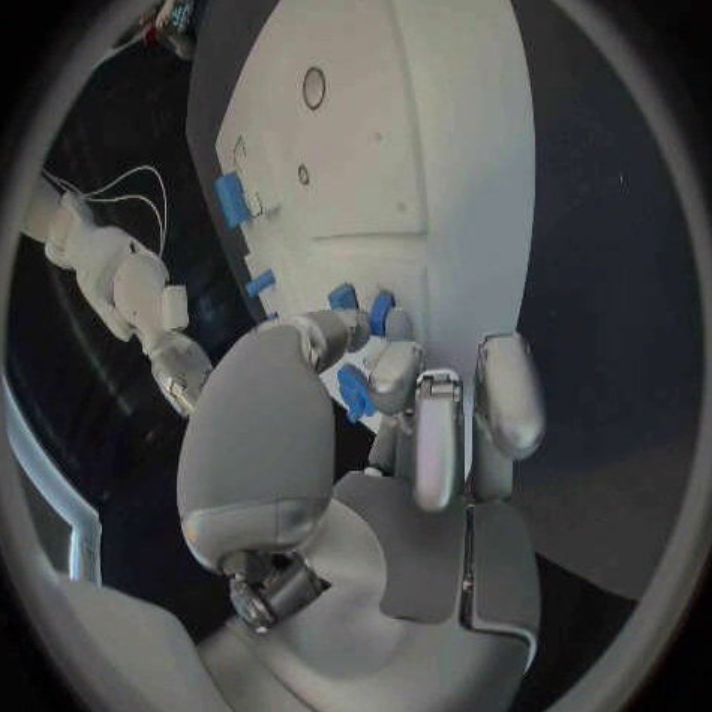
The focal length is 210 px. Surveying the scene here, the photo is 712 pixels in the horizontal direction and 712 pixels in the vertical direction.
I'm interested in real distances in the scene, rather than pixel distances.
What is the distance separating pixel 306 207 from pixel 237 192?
16.0 centimetres

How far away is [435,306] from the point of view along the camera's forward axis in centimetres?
11.1

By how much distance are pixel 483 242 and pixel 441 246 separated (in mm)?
22

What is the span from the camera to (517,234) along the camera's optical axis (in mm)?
62

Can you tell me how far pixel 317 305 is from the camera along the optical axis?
20.9cm

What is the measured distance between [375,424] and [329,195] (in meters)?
0.228

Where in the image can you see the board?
(444,134)

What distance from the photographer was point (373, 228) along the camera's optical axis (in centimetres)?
10.8

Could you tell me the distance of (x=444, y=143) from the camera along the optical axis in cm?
6.4

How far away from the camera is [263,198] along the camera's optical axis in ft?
0.532

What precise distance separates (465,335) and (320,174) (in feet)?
0.402

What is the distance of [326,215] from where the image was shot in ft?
0.426

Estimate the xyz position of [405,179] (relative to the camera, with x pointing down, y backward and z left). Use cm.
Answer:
(-6.7, -8.1, -2.3)

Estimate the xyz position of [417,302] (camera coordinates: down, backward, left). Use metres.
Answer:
(-0.025, -0.115, -0.036)

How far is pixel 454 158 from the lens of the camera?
65 mm

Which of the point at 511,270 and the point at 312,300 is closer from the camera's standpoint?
the point at 511,270

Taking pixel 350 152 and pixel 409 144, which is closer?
pixel 409 144

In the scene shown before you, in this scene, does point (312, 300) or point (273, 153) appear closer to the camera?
point (273, 153)
